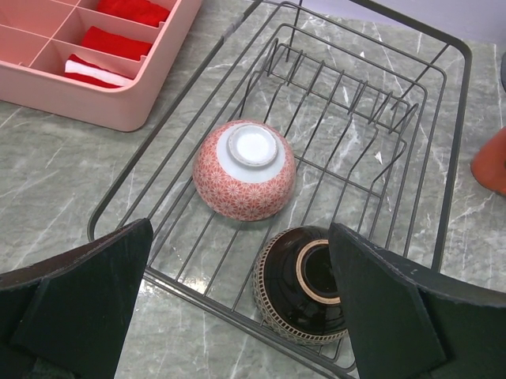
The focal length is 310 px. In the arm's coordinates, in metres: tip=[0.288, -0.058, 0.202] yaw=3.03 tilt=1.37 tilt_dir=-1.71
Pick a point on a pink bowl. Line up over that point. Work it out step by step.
Pink bowl: at (245, 162)
Going straight down, the gripper lands at: (215, 293)
Gap right in the picture: about 0.015 m
Gap up in the picture: about 0.105 m
Picture right, in the arm's axes = (cos(yaw), sin(yaw)) = (cos(3.03), sin(3.03)) = (-0.994, 0.111)
Picture up, in the arm's axes = (-sin(yaw), cos(yaw)) = (-0.111, -0.994)
Move = gap right * picture right + gap up * picture up = 0.015 * (-0.994, 0.111) + 0.105 * (-0.111, -0.994) = (-0.027, -0.103) m
Target = tip + move = (0.288, -0.058) + (-0.027, -0.103) = (0.261, -0.161) m
Length of the move = sqrt((-0.027)^2 + (-0.103)^2) = 0.106 m
Already lined up (within 0.02 m)? 0.106 >= 0.02, so no
